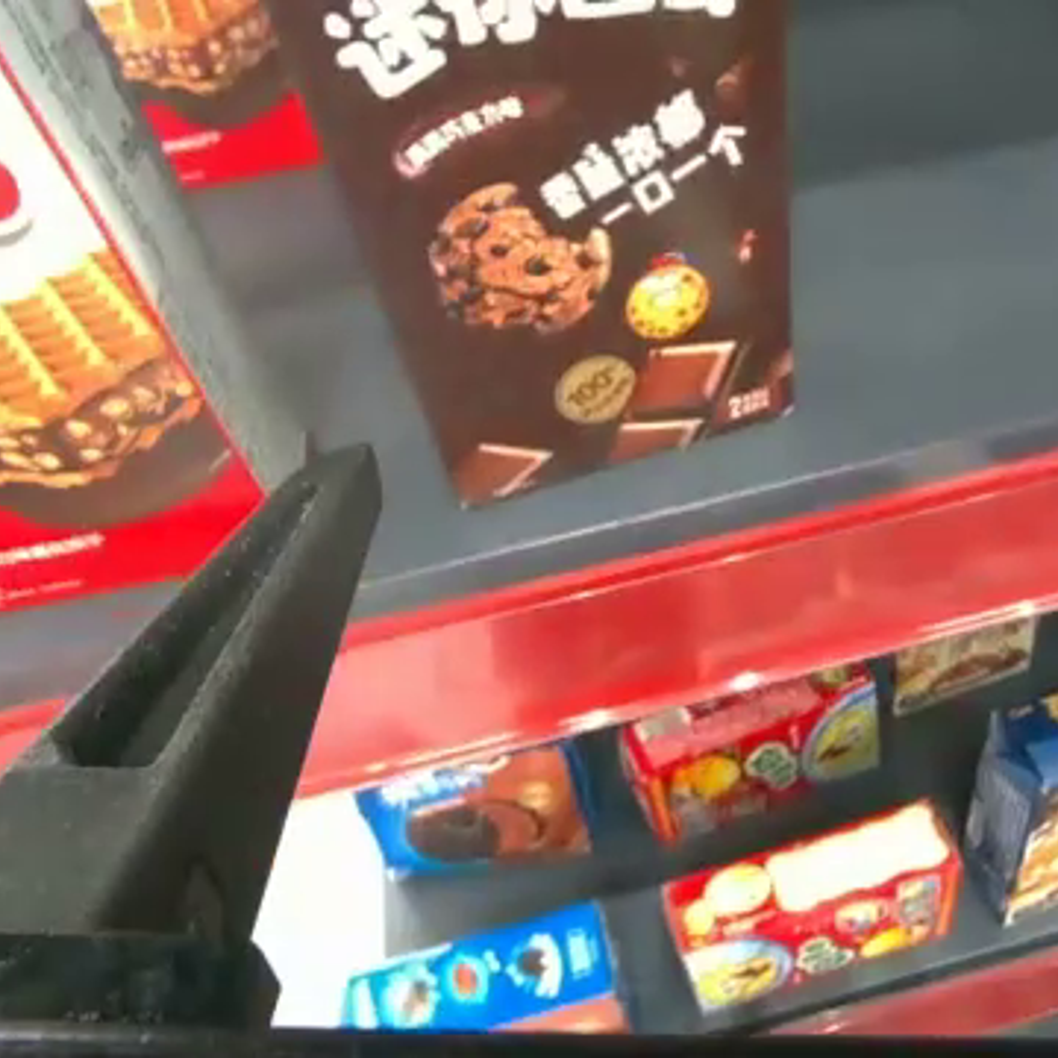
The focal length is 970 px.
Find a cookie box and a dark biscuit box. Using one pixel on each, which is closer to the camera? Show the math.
Cookie box: pixel (841, 897), depth ≈ 44.4 cm
Dark biscuit box: pixel (553, 133), depth ≈ 16.4 cm
Depths: 16.4 < 44.4
Closer to the camera: dark biscuit box
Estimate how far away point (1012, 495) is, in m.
0.221
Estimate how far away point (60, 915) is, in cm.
6.5
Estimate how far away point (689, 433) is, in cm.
22.7
